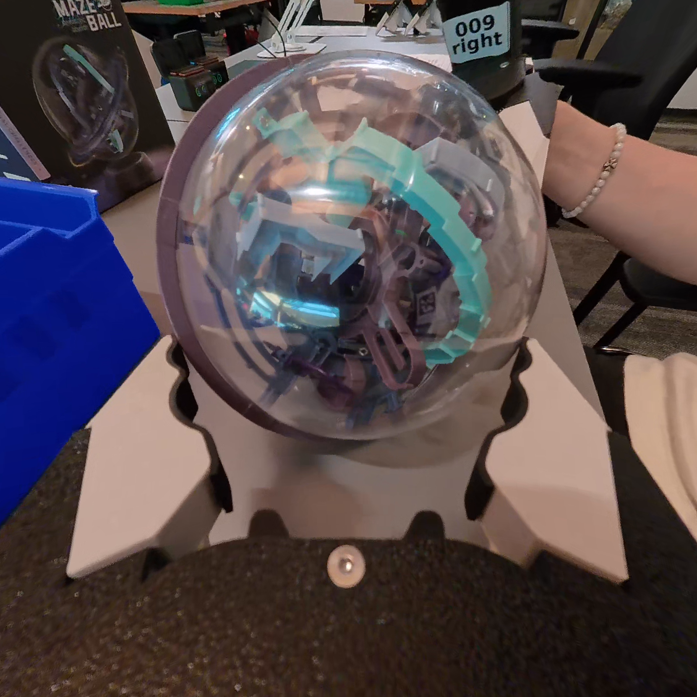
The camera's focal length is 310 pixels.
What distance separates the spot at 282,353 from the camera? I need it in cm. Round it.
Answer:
11
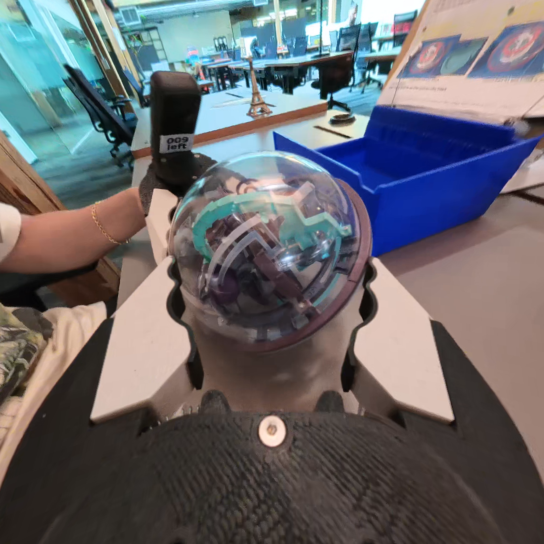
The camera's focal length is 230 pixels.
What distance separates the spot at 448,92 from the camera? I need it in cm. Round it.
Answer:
34
